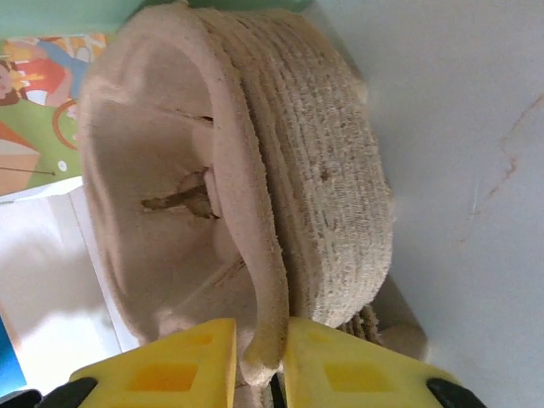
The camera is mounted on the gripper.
farther of the surface at (396, 172) and the surface at (293, 82)	The surface at (396, 172).
camera range to the surface at (409, 167)	15 centimetres.
the surface at (201, 46) observed depth	8 centimetres.
depth reading for the surface at (201, 122)	13 centimetres.
spatial distance the surface at (396, 172) to the surface at (333, 270)	7 centimetres.
straight-line distance the surface at (201, 46) to the surface at (292, 167)	3 centimetres.
the surface at (292, 167) depth value	9 centimetres.
distance camera to the surface at (333, 270)	9 centimetres.
